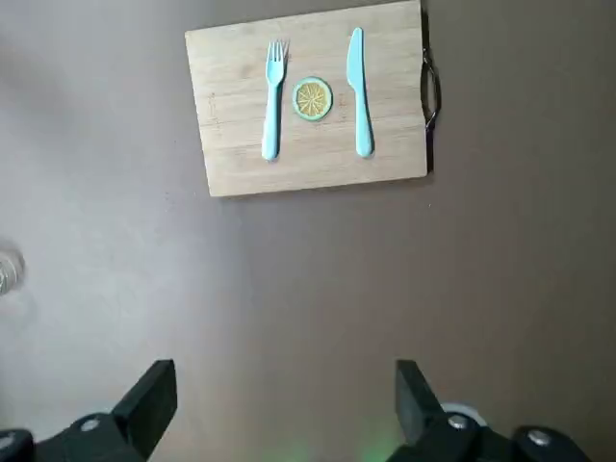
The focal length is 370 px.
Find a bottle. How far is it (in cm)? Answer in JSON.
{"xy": [5, 269], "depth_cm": 65.2}
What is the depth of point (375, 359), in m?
0.64
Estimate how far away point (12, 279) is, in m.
0.66
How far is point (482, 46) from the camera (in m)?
0.52
